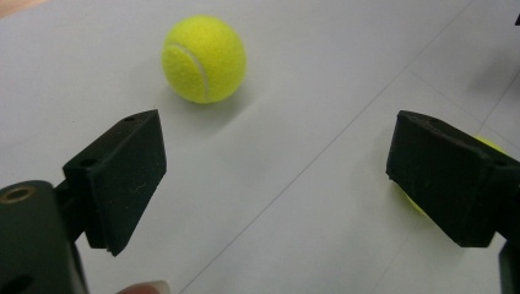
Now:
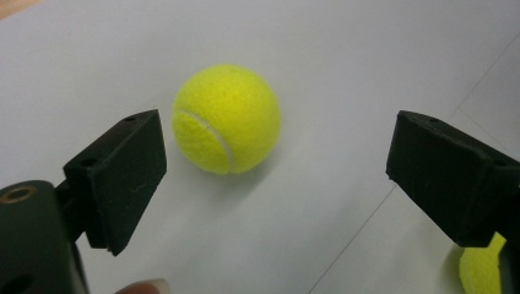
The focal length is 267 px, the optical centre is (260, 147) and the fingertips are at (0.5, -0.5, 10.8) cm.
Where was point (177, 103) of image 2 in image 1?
[165, 41]
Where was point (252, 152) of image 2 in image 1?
[225, 83]
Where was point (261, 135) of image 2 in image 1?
[233, 70]
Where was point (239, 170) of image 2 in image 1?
[215, 99]
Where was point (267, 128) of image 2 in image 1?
[238, 64]
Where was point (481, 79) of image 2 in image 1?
[425, 47]
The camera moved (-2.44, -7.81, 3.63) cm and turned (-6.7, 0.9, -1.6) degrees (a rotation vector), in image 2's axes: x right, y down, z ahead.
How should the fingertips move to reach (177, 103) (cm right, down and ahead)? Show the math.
Match in image 1: (165, 41)
Lens distortion: small
Without the rotation = (165, 41) rotated by (6.7, -0.9, 1.6) degrees = (158, -1)
Shift in y = -1 − 103 = -104 px
Pixels from centre = -1 − 147 = -148 px
Depth = (focal length × move down − pixels from centre × move ahead) ÷ shift = (267 × (-7.81) − (-148) × 3.63) ÷ (-104) = (-2085.27 − (-537.24)) ÷ (-104) = -1548.03 ÷ (-104) = 14.9 cm
Right of the camera = (x − centre x) × depth ÷ focal length = (177 − 260) × 14.9 ÷ 267 = -4.6 cm
Down from the camera = (y − centre y) × depth ÷ focal length = (103 − 147) × 14.9 ÷ 267 = -2.5 cm
From the fingertips = (right, down, depth) − fingertips = (-4.6, -2.5, 14.9) − (0.5, -0.5, 10.8) = (-5.1, -2.0, 4.1) cm
Between the fingers? no
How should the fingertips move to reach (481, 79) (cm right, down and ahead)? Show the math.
Match in image 1: (425, 47)
Lens distortion: small
Without the rotation = (425, 47) rotated by (6.7, -0.9, 1.6) degrees = (431, 16)
Shift in y = 16 − 79 = -63 px
Pixels from centre = 16 − 147 = -131 px
Depth = (focal length × move down − pixels from centre × move ahead) ÷ shift = (267 × (-7.81) − (-131) × 3.63) ÷ (-63) = (-2085.27 − (-475.53)) ÷ (-63) = -1609.74 ÷ (-63) = 25.6 cm
Right of the camera ≈ 21.5 cm
Down from the camera ≈ -6.6 cm
From the fingertips = (right, down, depth) − fingertips = (21.5, -6.6, 25.6) − (0.5, -0.5, 10.8) = (21.0, -6.1, 14.8) cm
Between the fingers? no
